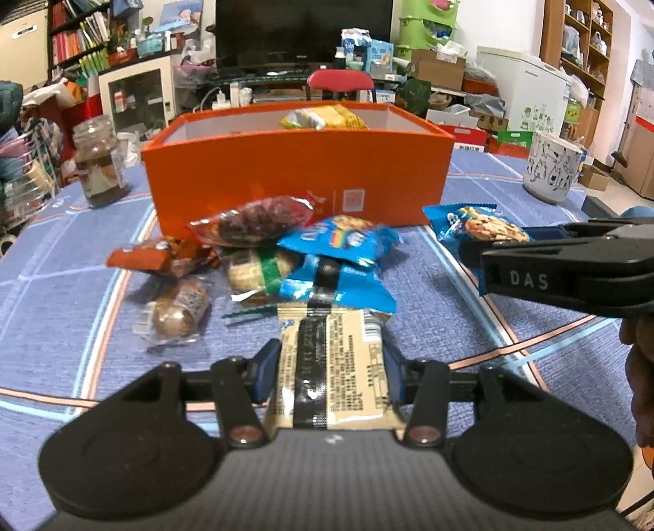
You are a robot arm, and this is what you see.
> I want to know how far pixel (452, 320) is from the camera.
21.9cm
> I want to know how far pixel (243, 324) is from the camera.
20.6cm
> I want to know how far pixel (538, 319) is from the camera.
22.1cm
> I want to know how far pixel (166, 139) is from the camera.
25.9cm
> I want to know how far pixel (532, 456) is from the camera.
4.4cm
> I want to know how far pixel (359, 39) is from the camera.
130.1cm
